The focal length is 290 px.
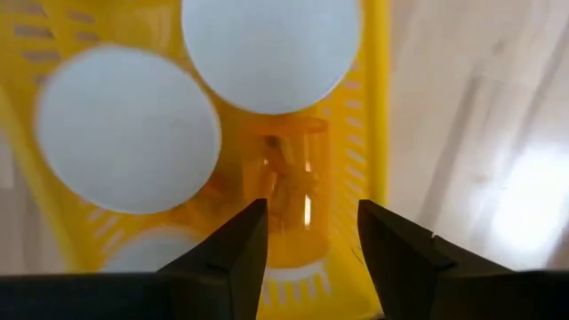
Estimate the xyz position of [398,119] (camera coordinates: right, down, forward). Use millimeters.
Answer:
(59, -23, 157)

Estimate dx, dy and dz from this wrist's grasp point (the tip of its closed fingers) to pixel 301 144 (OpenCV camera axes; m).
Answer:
(-0.005, -0.026, 0.019)

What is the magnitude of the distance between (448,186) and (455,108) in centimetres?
4.7

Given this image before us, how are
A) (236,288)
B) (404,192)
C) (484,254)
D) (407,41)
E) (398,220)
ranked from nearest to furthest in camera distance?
1. (236,288)
2. (398,220)
3. (407,41)
4. (404,192)
5. (484,254)

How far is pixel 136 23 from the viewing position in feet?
0.402

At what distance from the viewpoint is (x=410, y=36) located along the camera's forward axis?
0.143 meters

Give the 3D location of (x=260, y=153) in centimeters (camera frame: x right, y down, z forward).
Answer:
(-1.3, -0.4, 12.7)

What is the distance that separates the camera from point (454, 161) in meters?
0.170

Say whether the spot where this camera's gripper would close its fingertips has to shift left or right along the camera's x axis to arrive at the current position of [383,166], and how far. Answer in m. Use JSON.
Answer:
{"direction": "right", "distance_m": 0.043}

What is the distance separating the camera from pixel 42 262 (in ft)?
0.509

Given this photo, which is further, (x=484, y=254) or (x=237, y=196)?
(x=484, y=254)

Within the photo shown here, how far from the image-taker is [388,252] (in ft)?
0.263

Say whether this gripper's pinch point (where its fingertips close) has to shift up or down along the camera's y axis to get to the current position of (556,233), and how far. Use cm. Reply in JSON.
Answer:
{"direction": "down", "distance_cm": 3.2}

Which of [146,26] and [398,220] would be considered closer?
[398,220]

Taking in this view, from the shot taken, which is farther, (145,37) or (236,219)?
(145,37)

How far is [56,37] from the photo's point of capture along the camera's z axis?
122mm

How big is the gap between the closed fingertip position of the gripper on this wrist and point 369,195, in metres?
0.067

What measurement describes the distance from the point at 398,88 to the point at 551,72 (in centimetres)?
9.0

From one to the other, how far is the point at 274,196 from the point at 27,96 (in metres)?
0.118

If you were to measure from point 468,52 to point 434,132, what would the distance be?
0.044m

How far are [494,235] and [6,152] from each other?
0.284 meters

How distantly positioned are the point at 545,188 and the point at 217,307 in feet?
0.734

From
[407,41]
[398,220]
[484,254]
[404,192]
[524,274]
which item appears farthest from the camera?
[484,254]

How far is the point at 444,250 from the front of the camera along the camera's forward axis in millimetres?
67

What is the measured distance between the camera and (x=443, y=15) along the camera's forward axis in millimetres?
142

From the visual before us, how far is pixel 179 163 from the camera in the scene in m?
0.077

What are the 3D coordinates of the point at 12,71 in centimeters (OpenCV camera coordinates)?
(-11.9, -3.8, 12.3)
